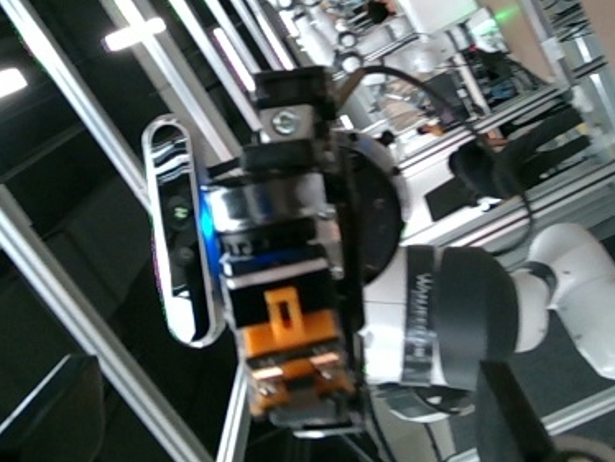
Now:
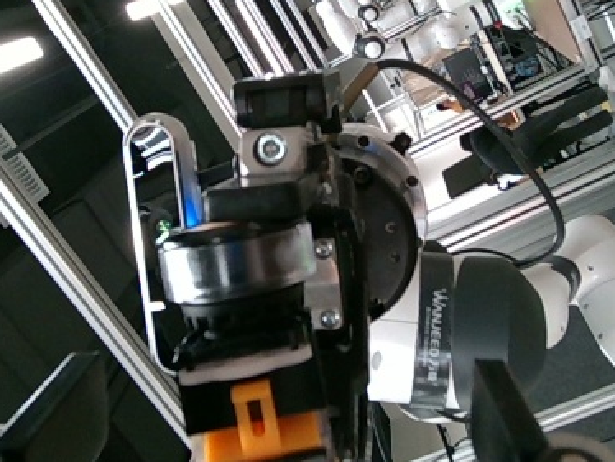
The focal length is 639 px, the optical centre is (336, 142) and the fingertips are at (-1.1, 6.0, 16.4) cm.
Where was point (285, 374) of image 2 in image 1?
[307, 279]
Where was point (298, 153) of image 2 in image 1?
[308, 125]
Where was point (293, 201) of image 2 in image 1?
[308, 153]
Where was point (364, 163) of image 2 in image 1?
[355, 151]
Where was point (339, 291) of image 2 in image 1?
[340, 248]
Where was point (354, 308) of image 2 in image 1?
[351, 267]
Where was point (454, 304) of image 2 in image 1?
[438, 287]
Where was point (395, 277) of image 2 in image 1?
[384, 248]
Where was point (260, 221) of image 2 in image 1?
[282, 168]
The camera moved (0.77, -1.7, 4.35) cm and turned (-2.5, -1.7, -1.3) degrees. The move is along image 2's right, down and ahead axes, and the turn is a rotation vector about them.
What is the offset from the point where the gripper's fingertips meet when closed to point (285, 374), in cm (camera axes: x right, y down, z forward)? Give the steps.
Match in image 1: (307, 279)
Lens distortion: small
With the camera's turn undone = (307, 279) rotated by (2.5, 1.7, 1.3) degrees = (323, 250)
Disparity in y = 250 - 374 = -124 px
Pixels from centre = 250 - 142 = 108 px
Depth = (focal length × move down - pixels from centre × move ahead) / disparity = (639 × (-1.7) - 108 × 4.35) / (-124) = (-1086.3 - 469.8) / (-124) = -1556.1 / (-124) = 12.5 cm
Right of the camera = (x - centre x) × depth / focal length = (285 - 336) × 12.5 / 639 = -1.0 cm
Down from the camera = (y - centre y) × depth / focal length = (374 - 142) × 12.5 / 639 = 4.5 cm
Offset = (right, down, depth) - fingertips = (-1.0, 4.5, 12.5) - (-1.1, 6.0, 16.4) = (0.1, -1.5, -3.9) cm
Is that point where the fingertips would close? maybe
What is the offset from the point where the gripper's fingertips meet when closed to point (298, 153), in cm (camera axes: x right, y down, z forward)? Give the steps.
Match in image 1: (308, 125)
Lens distortion: small
With the camera's turn undone = (308, 125) rotated by (2.5, 1.7, 1.3) degrees = (328, 97)
Disparity in y = 97 - 153 = -56 px
Pixels from centre = 97 - 142 = -45 px
Depth = (focal length × move down - pixels from centre × move ahead) / disparity = (639 × (-1.7) - (-45) × 4.35) / (-56) = (-1086.3 - (-195.75)) / (-56) = -890.55 / (-56) = 15.9 cm
Right of the camera = (x - centre x) × depth / focal length = (298 - 336) × 15.9 / 639 = -0.9 cm
Down from the camera = (y - centre y) × depth / focal length = (153 - 142) × 15.9 / 639 = 0.3 cm
Offset = (right, down, depth) - fingertips = (-0.9, 0.3, 15.9) - (-1.1, 6.0, 16.4) = (0.2, -5.7, -0.5) cm
Is that point where the fingertips would close? no
